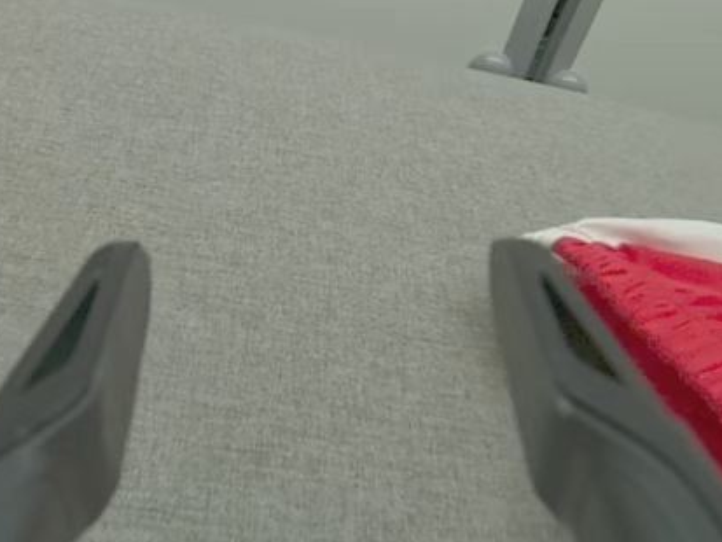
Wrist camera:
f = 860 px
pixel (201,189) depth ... 27.0 cm.
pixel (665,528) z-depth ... 7.0 cm.
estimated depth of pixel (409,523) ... 19.6 cm.
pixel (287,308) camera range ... 23.9 cm.
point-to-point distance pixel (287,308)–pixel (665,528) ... 17.4 cm.
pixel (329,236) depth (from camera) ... 26.7 cm.
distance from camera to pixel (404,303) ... 25.2 cm.
